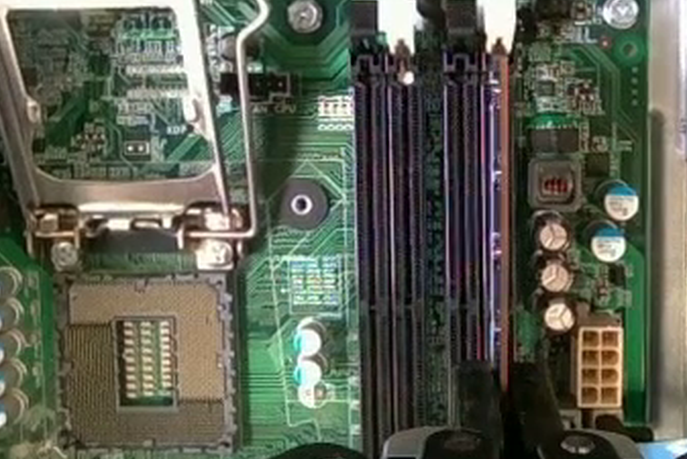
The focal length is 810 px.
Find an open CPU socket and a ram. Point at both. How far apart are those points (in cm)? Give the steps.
Open CPU socket: at (141, 349), depth ≈ 18.8 cm
Ram: at (504, 247), depth ≈ 17.1 cm
Difference in the image plane ≈ 8.8 cm
Depth difference = 18.8 − 17.1 = 1.7 cm
Distance = √(difference in the image plane² + depth difference²) = √(8.8² + 1.7²) = 9.0 cm
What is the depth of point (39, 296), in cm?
18.8
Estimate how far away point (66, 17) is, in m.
0.181
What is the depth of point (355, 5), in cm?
16.5
